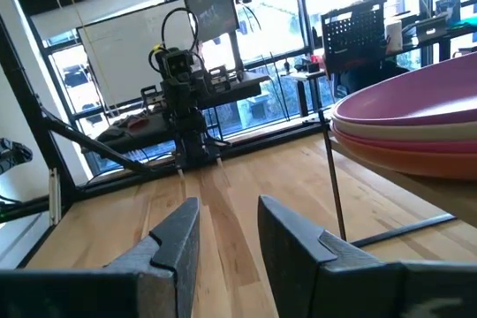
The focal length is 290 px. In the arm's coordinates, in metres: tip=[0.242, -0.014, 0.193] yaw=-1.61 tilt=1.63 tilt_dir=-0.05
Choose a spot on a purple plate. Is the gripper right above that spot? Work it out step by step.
Purple plate: at (428, 96)
Where the gripper would land: below the picture
Error right in the picture ≈ 0.222 m
Error up in the picture ≈ 0.202 m
Picture right, in the arm's axes = (cos(yaw), sin(yaw)) = (cos(-1.61), sin(-1.61)) = (-0.039, -0.999)
Picture up, in the arm's axes = (-sin(yaw), cos(yaw)) = (0.999, -0.039)
Move = error right × picture right + error up × picture up = 0.222 × (-0.039, -0.999) + 0.202 × (0.999, -0.039) = (0.193, -0.230) m
Target = tip + move = (0.242, -0.014) + (0.193, -0.230) = (0.435, -0.244) m
Distance to move = √(0.193² + (-0.230)²) = 0.300 m
Lined up (within 0.02 m)? 0.300 ≥ 0.02, so no
